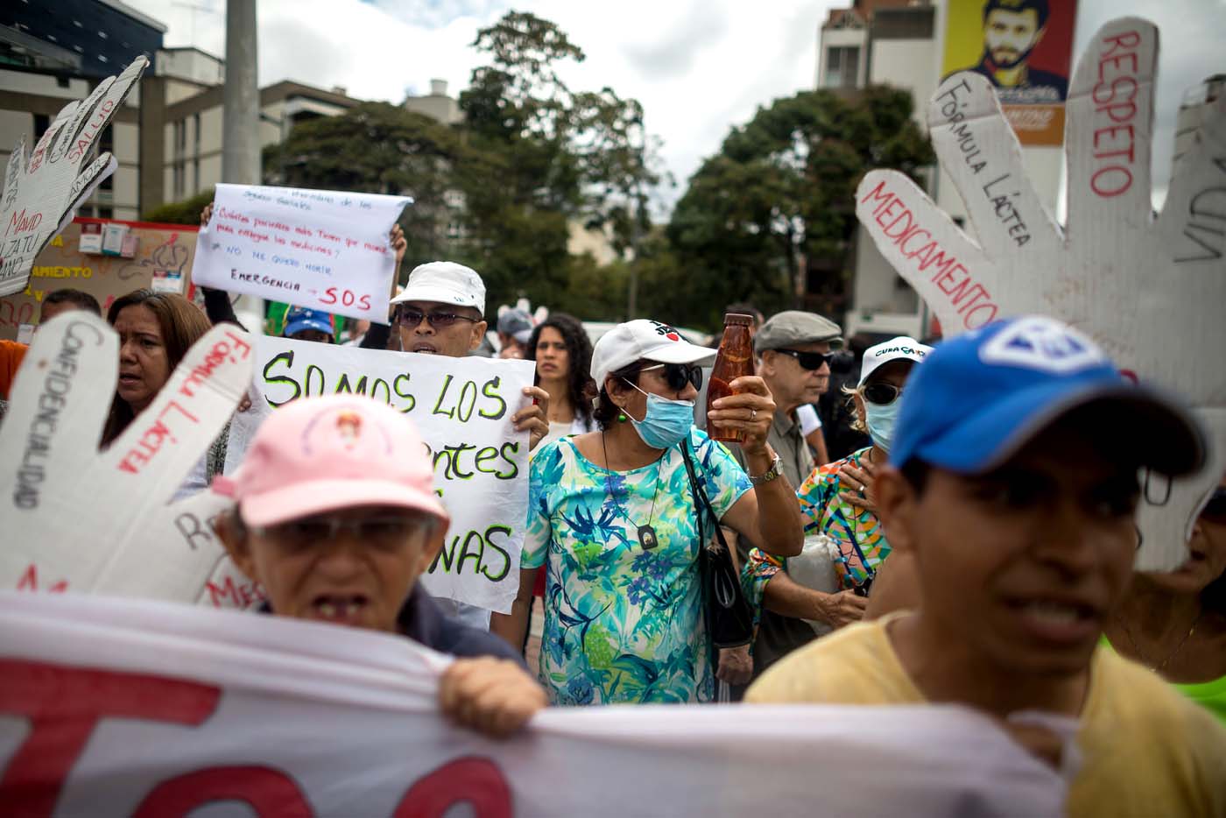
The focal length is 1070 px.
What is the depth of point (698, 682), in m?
1.595
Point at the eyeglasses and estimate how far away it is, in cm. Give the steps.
Pixel: (340, 525)
Edges: (254, 532), (420, 526)
Apparent span = sqrt((420 - 254)^2 + (532 - 526)^2) = 166 px
True span: about 15.1 cm
Distance = focal length * true span / apparent span = 1070 * 15.1 / 166 = 97.3 cm
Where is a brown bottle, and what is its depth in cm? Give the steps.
Pixel: (729, 368)
Edges: (717, 440), (741, 314)
Apparent span = sqrt((741 - 717)^2 + (440 - 314)^2) = 128 px
True span: about 19.6 cm
Distance = focal length * true span / apparent span = 1070 * 19.6 / 128 = 163.8 cm
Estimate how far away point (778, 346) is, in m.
2.459
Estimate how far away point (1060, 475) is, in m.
0.846
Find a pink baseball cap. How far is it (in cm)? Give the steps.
Pixel: (333, 461)
Edges: (212, 483), (426, 454)
Apparent span = sqrt((426 - 212)^2 + (483 - 454)^2) = 216 px
True span: about 19.3 cm
Distance = focal length * true span / apparent span = 1070 * 19.3 / 216 = 95.6 cm
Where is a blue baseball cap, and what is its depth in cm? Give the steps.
Pixel: (1027, 398)
Edges: (905, 391), (1189, 413)
Apparent span = sqrt((1189 - 905)^2 + (413 - 391)^2) = 285 px
True span: about 22.8 cm
Distance = focal length * true span / apparent span = 1070 * 22.8 / 285 = 85.6 cm
